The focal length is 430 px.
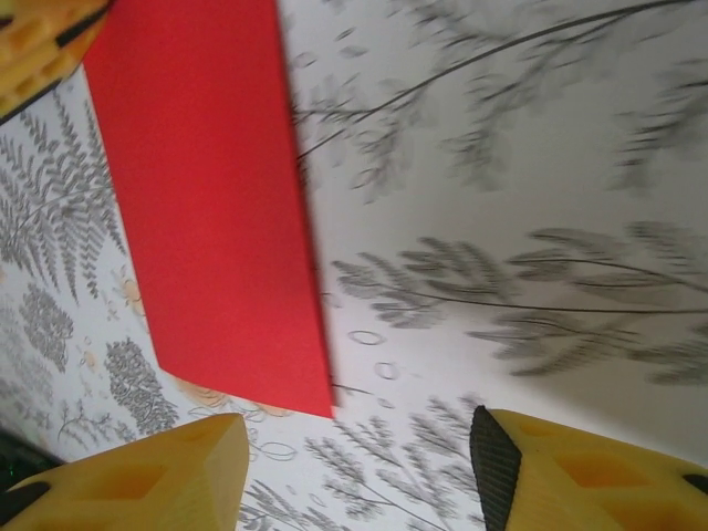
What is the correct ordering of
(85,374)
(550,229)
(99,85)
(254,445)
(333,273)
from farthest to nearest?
(85,374)
(254,445)
(99,85)
(333,273)
(550,229)

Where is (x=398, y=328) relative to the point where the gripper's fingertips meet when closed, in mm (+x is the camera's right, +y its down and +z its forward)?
(10, -18, 25)

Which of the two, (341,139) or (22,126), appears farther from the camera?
(22,126)

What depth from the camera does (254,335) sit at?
15.1cm

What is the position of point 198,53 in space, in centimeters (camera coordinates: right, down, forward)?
(-4.6, -6.2, 12.5)

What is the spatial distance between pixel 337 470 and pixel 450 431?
53 millimetres

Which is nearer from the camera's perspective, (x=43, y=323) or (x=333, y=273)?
(x=333, y=273)

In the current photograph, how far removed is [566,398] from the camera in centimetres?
9.9

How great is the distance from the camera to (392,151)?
103 millimetres

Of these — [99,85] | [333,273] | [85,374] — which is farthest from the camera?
[85,374]

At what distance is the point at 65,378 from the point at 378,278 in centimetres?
25.1

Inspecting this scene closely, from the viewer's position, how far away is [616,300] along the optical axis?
8.7 centimetres

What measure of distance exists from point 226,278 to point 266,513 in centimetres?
11.1

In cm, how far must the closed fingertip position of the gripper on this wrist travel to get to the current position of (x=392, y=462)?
5.2

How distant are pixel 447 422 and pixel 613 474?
5.5 centimetres

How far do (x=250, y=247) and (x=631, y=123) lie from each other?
10.6cm

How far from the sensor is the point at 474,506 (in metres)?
0.12

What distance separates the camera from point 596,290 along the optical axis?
0.09 m

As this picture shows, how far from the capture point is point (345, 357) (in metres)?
0.13

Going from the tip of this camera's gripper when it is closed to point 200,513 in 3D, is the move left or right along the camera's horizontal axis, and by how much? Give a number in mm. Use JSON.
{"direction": "left", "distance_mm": 26}

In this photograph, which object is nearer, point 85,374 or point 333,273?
point 333,273

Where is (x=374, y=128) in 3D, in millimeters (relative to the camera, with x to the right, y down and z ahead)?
(4, -33, 104)

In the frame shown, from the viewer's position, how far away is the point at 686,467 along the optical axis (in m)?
0.06

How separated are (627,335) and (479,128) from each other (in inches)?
2.07

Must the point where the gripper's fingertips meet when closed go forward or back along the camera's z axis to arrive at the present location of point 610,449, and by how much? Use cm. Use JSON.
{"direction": "back", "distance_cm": 2.3}

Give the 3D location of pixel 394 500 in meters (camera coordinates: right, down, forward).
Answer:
(0.012, 0.078, 0.142)

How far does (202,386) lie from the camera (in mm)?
181
